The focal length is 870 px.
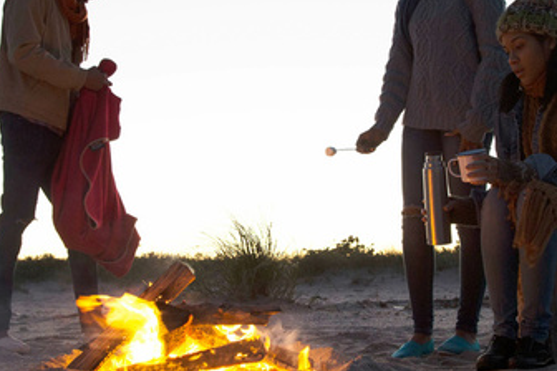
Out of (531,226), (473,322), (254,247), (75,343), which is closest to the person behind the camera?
(531,226)

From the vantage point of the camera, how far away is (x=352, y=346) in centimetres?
443

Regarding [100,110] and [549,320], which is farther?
[100,110]

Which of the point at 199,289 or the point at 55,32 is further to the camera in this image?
the point at 199,289

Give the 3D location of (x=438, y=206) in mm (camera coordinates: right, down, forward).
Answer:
(706, 91, 3861)

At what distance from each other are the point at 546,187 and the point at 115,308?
1707 mm

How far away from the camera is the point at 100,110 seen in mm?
4328

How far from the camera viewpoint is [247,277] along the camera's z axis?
7849mm

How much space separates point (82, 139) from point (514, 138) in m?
2.06

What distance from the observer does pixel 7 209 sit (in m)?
4.21

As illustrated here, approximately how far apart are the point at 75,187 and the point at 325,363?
59.7 inches

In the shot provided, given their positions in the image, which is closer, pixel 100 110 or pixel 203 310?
pixel 203 310

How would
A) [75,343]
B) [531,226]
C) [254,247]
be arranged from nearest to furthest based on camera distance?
[531,226] → [75,343] → [254,247]

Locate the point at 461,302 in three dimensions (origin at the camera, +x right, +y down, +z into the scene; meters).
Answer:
(0.84, 0.53, 4.00)

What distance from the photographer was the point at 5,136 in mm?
4228

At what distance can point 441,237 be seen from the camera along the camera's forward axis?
3.86 m

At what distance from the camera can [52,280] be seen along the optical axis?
10.9 metres

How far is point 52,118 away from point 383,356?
77.0 inches

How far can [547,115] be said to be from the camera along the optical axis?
3.42 m

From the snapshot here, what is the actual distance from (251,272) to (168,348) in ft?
14.3

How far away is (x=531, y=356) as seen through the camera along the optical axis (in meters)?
3.29

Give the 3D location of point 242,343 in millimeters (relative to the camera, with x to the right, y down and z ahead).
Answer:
(-135, 601, 3326)

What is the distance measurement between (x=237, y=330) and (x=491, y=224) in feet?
3.66
